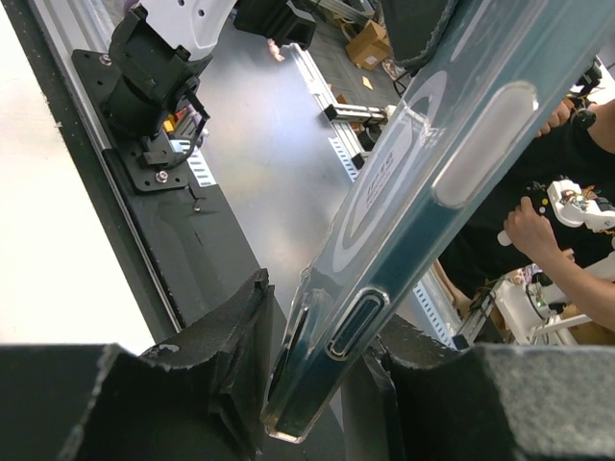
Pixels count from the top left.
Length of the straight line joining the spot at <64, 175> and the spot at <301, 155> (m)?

0.372

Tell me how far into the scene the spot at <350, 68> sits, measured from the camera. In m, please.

2.876

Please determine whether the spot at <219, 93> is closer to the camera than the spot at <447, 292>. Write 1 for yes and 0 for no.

1

